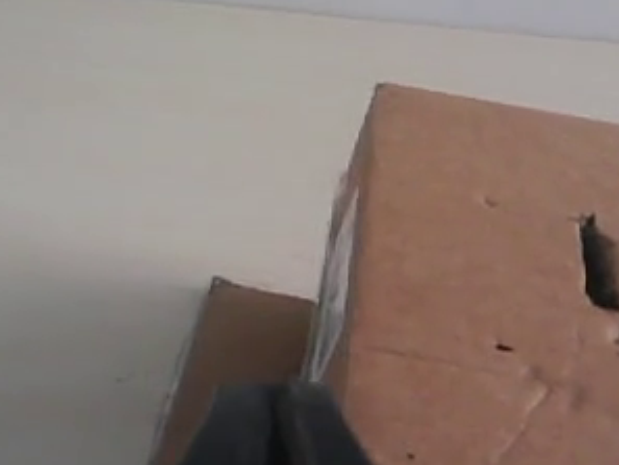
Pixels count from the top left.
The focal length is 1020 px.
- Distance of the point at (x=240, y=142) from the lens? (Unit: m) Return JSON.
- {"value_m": 0.527}
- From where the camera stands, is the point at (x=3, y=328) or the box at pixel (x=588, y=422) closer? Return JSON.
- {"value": "box at pixel (x=588, y=422)"}
